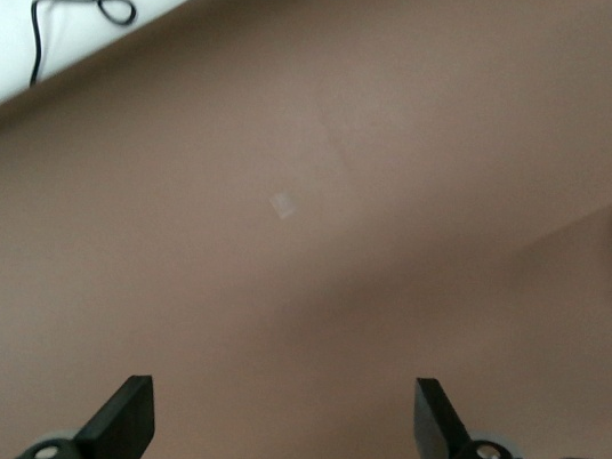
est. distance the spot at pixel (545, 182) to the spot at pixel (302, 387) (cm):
40
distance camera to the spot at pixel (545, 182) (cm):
52
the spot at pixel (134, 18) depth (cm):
54
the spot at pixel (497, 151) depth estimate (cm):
52
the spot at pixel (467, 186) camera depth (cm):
53
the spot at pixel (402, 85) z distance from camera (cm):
52
